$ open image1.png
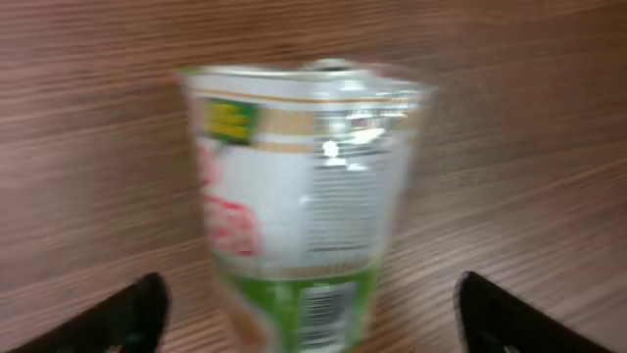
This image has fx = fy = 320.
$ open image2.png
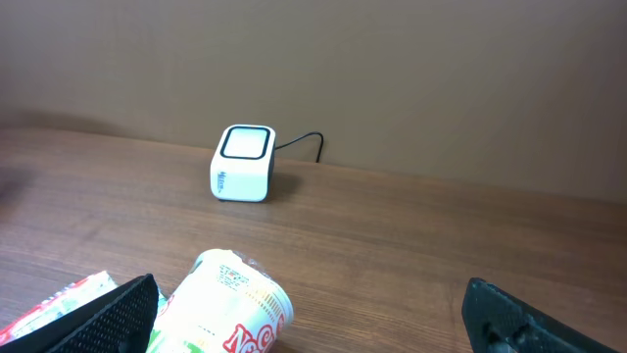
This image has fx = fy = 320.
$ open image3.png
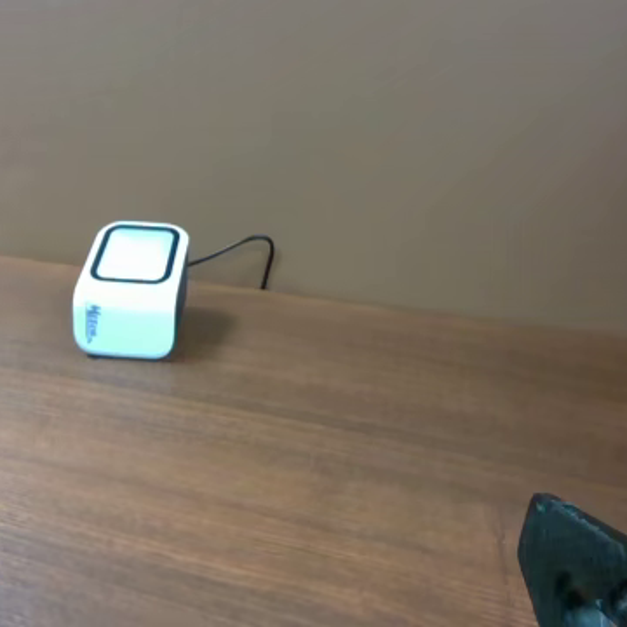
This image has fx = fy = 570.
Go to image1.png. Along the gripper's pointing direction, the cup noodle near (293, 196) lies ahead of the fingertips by 10 mm.
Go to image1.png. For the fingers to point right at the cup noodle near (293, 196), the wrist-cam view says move up.
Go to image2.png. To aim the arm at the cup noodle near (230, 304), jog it 56 mm left and 102 mm down.
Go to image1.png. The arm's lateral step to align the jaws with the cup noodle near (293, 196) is 5 mm left.
